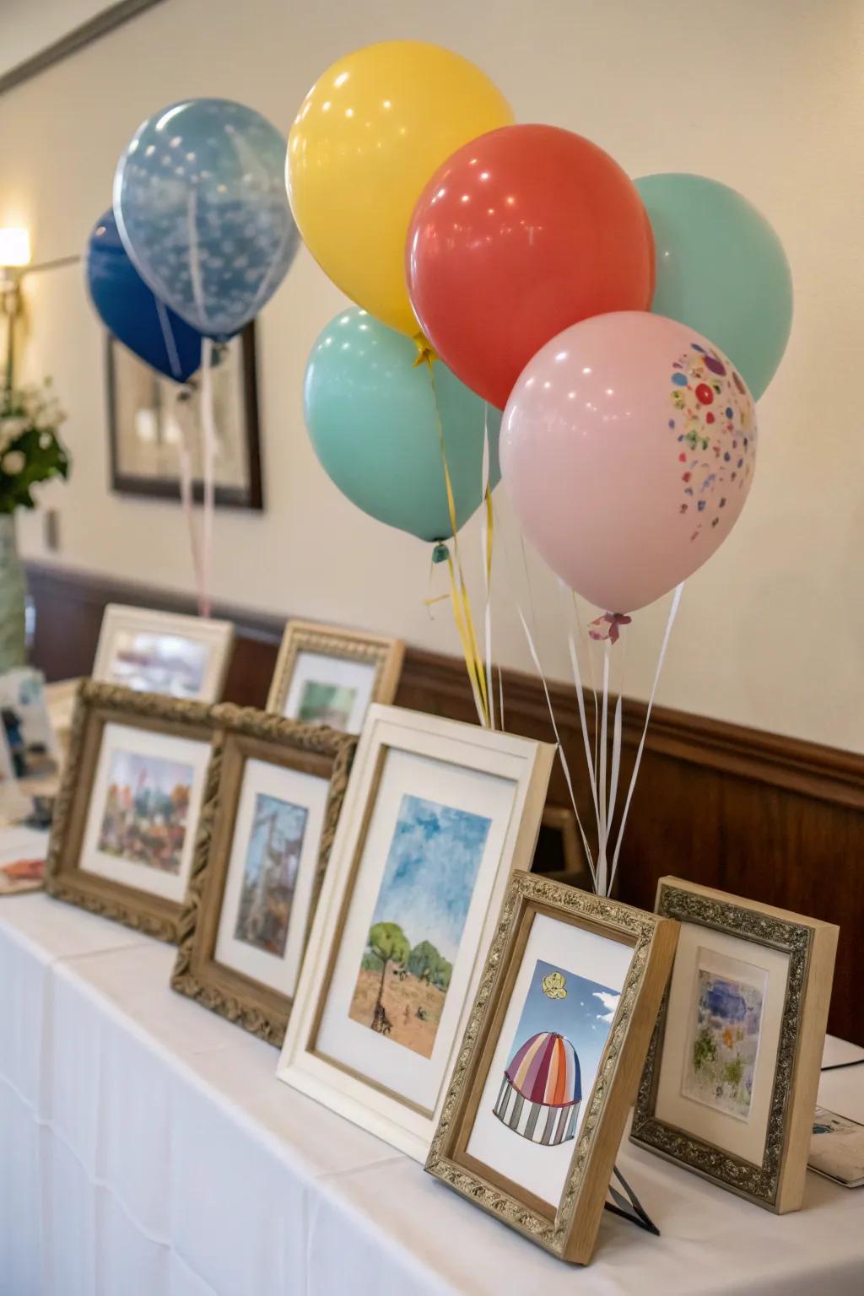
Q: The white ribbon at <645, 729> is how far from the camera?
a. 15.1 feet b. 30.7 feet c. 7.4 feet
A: c
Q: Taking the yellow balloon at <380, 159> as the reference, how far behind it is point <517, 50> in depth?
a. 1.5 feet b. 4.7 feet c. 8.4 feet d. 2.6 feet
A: d
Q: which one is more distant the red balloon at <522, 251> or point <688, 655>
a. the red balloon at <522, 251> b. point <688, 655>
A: b
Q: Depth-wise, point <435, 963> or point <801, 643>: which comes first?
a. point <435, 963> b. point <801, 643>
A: a
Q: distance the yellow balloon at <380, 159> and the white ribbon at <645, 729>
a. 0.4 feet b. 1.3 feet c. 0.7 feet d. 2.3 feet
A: d
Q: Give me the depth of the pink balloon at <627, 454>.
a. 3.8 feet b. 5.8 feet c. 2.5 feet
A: b
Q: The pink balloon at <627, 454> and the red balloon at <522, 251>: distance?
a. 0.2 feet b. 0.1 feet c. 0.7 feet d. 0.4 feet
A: c
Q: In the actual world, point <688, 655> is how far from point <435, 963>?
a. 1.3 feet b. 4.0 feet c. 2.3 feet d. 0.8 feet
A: c
